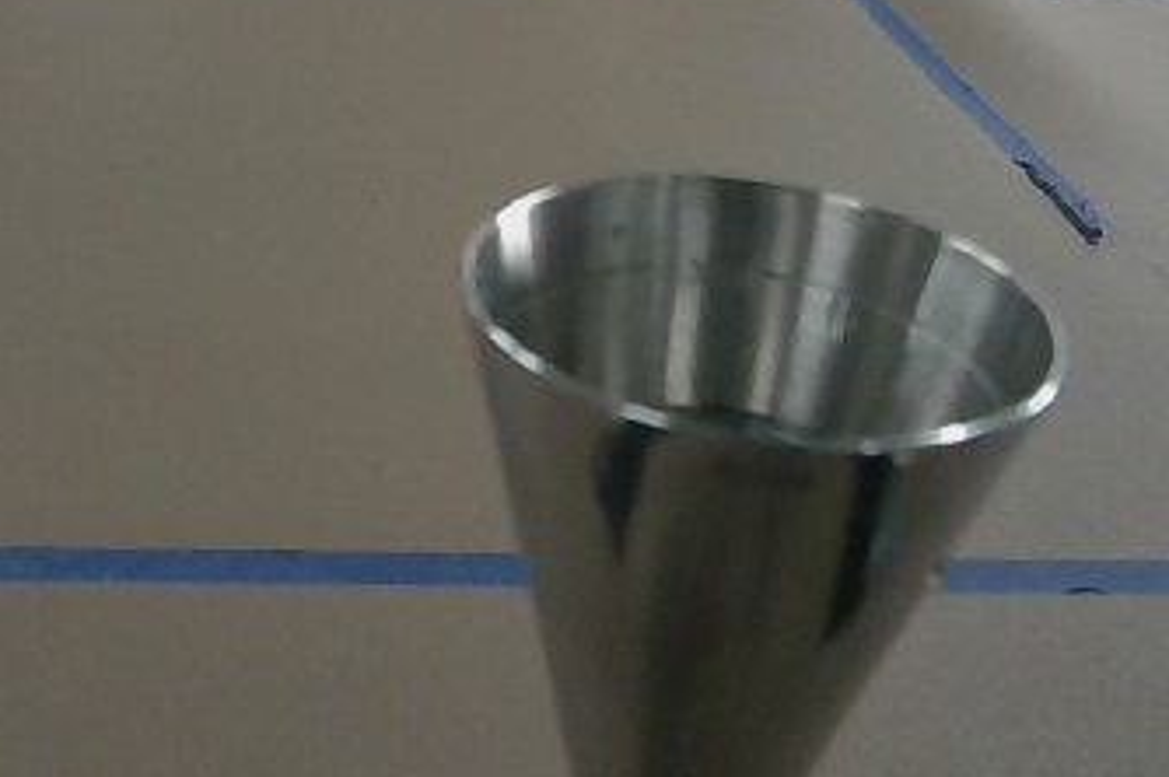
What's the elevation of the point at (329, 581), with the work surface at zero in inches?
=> 0.0 inches.
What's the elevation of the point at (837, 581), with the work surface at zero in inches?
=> 4.2 inches.
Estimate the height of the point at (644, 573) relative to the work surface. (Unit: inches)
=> 4.1 inches.
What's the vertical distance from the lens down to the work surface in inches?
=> 7.0 inches.
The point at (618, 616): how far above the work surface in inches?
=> 3.9 inches.
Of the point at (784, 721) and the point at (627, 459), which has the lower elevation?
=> The point at (784, 721).
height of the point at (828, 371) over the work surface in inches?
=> 4.3 inches.
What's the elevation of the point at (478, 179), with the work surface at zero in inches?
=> 0.0 inches.
